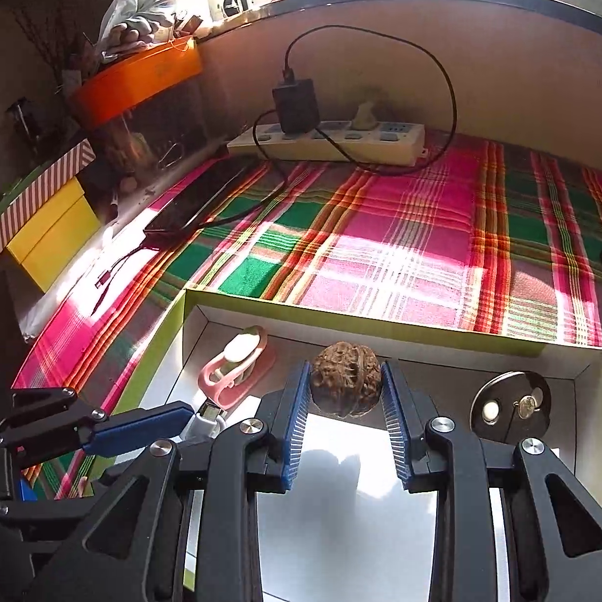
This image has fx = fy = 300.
(1) From the camera's view, does putting your hand on the left side of the dark disc and pushing move the dark disc toward the pink clip?
[A] yes
[B] no
Solution: B
(2) A bar sliding in from the left side of the image would reach which one last, the pink clip or the dark disc?
[A] the dark disc
[B] the pink clip
Solution: A
